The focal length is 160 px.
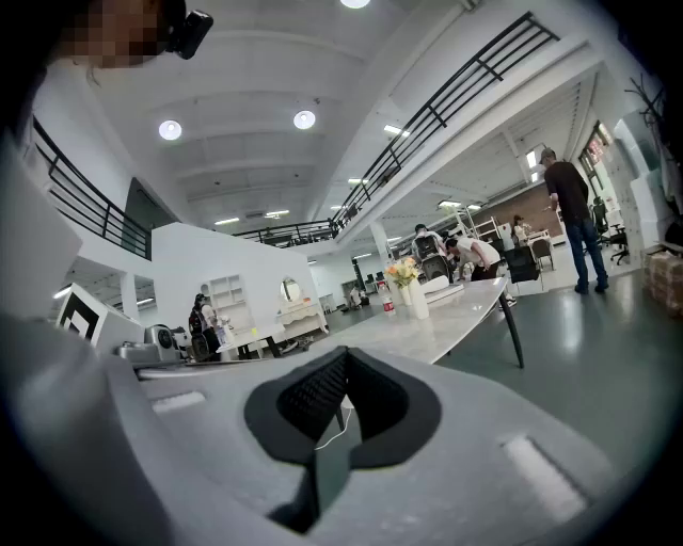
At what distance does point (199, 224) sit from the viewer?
6436 mm

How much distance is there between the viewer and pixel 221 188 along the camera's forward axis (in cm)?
528.3

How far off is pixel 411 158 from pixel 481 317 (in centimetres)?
376.4

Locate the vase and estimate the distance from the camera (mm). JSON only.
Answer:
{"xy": [417, 303], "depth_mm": 746}

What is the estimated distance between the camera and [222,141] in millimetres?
3597

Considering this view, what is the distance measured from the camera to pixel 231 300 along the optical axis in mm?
3220

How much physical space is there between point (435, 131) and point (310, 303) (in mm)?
4615

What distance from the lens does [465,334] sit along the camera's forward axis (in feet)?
1.487

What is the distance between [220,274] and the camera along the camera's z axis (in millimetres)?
3196

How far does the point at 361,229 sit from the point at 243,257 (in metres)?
3.358

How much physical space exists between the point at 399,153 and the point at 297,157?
4.149 metres

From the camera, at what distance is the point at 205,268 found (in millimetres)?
3048

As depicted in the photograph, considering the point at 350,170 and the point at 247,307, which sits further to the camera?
the point at 350,170

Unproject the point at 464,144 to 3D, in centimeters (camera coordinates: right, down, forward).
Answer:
(184.2, -191.6, 179.1)

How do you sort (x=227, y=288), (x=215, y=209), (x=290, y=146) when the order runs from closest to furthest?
(x=227, y=288)
(x=290, y=146)
(x=215, y=209)

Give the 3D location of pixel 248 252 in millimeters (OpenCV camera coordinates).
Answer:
(-2391, -385, 3595)

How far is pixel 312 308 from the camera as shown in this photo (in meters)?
3.743

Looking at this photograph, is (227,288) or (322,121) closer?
(227,288)
